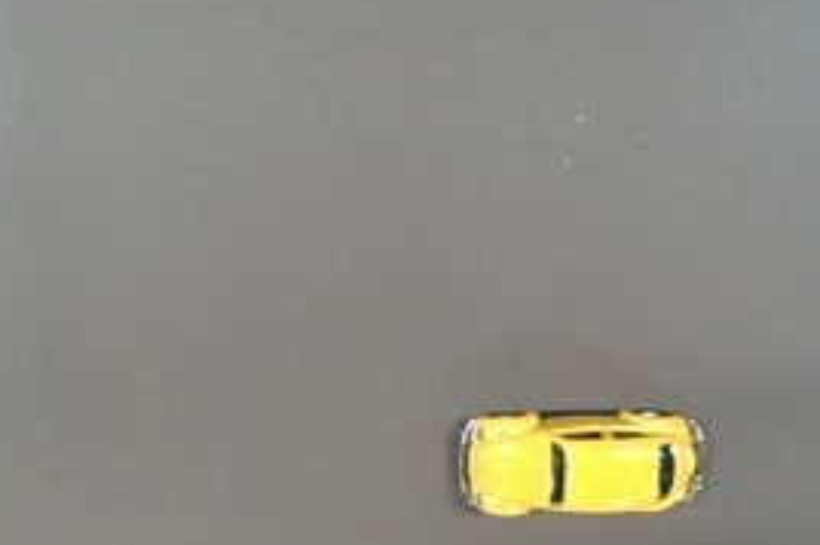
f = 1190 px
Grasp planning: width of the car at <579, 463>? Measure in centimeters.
4.5 centimeters
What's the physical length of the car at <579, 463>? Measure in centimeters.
11.1 centimeters
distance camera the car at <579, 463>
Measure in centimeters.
53.1 centimeters
